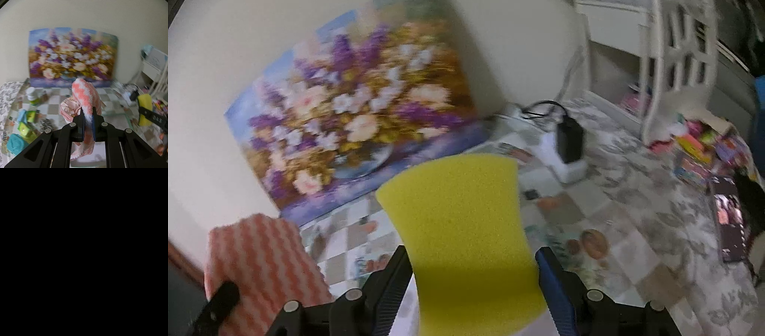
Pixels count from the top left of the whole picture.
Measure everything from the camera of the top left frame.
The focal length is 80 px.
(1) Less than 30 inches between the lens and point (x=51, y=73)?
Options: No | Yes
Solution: Yes
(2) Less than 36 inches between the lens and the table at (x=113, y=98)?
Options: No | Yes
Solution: Yes
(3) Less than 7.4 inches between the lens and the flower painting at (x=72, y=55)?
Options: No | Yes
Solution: No
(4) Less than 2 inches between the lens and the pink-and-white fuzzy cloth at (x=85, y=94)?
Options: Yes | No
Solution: No
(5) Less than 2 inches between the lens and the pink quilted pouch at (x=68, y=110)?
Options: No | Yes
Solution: No
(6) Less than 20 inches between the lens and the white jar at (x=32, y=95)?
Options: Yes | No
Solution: Yes
